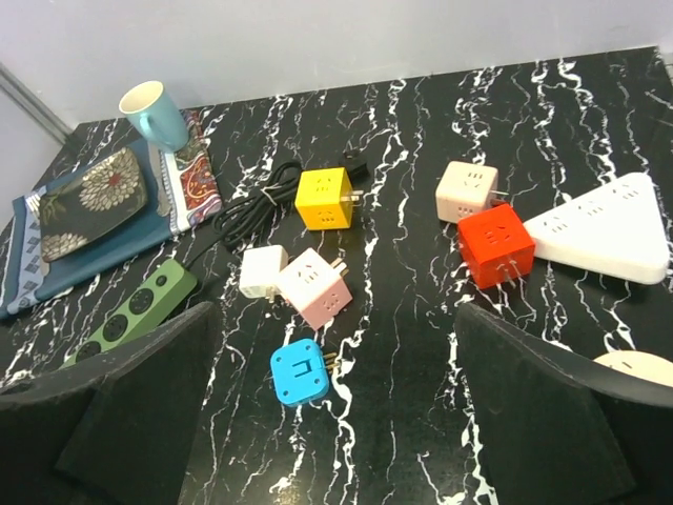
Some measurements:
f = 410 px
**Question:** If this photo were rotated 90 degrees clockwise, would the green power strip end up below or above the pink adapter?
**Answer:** above

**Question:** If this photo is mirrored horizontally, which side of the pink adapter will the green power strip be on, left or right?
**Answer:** right

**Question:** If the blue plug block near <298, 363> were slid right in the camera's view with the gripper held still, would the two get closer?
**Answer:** yes

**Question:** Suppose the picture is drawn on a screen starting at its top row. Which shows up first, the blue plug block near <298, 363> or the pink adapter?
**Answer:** the pink adapter

